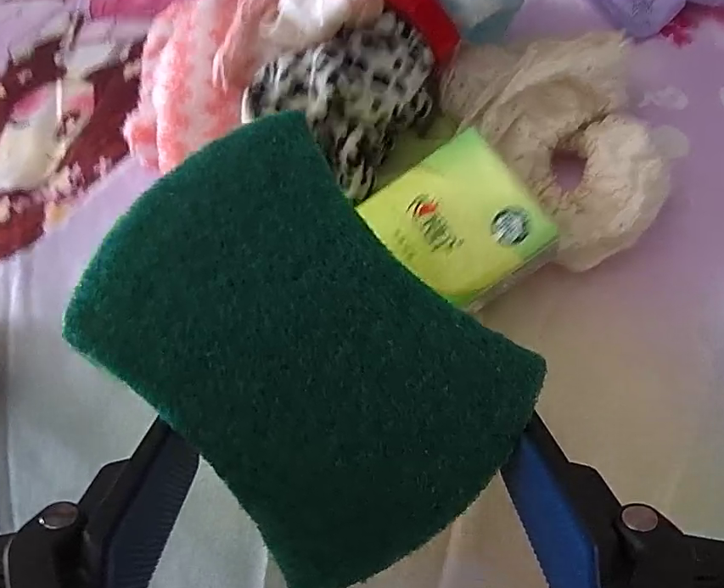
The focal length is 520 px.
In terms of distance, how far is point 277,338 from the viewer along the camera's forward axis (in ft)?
0.34

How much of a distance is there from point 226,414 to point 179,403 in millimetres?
10

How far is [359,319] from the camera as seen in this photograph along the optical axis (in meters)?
0.11

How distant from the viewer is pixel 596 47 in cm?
17.0

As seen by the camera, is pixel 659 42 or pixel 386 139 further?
pixel 659 42

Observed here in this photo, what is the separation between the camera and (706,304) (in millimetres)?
164

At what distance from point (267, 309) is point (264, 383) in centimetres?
1.5

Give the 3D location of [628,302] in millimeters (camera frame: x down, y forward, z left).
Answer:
(4, 168, -94)

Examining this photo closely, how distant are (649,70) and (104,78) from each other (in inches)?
11.56

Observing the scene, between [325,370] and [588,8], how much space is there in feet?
0.84

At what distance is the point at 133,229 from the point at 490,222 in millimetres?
97

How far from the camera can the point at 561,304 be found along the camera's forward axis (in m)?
0.17

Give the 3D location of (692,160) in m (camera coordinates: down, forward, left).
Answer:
(-0.056, 0.190, -0.145)

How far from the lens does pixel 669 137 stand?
19.6 centimetres

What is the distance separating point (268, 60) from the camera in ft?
0.51

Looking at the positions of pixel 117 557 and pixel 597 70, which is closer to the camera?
pixel 117 557

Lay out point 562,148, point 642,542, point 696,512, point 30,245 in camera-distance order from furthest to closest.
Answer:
point 30,245 > point 562,148 > point 696,512 > point 642,542

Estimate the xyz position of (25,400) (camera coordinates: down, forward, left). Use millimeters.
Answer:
(45, 178, 136)

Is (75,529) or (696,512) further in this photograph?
(696,512)

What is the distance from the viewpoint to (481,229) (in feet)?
0.49

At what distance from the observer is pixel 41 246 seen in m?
0.21

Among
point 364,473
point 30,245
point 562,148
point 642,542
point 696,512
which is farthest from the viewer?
point 30,245

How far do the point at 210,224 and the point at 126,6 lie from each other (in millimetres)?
284
